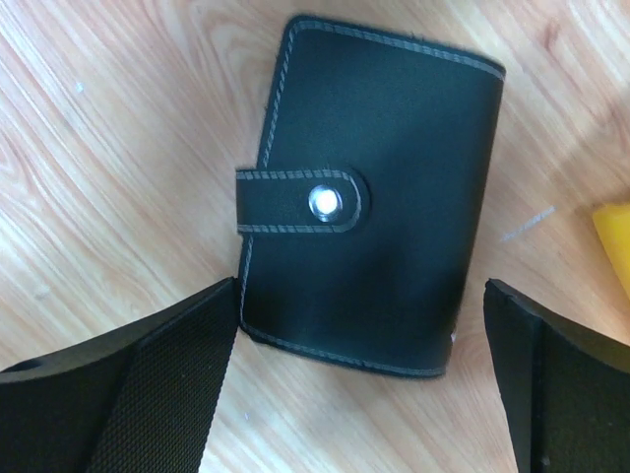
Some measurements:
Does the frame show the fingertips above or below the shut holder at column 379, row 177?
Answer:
The fingertips appear below the shut holder at column 379, row 177 in the frame.
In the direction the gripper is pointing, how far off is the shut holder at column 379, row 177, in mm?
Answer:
I'd say 16 millimeters.
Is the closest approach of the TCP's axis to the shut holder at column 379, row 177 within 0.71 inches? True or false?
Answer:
false
